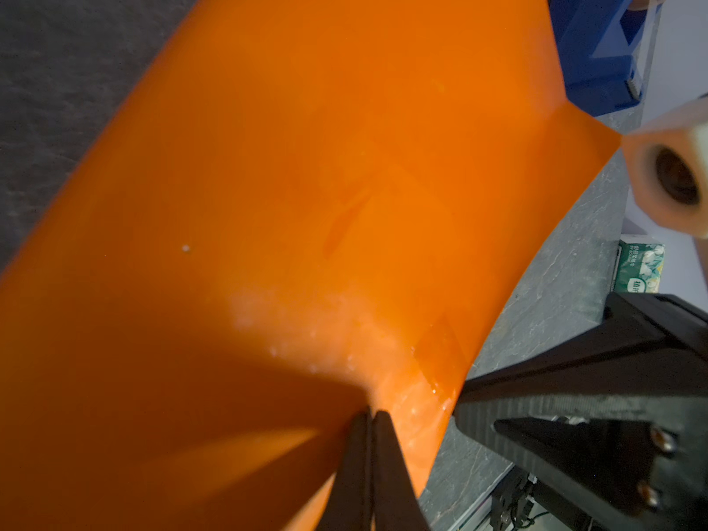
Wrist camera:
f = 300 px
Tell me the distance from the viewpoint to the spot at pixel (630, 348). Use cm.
10.5 cm
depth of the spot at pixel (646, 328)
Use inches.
4.2 in
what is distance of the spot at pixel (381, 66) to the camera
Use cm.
6.8 cm
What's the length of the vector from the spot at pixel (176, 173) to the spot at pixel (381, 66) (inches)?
1.9 in
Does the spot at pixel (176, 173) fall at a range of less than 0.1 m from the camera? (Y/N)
Y
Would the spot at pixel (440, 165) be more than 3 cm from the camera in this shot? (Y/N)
Y
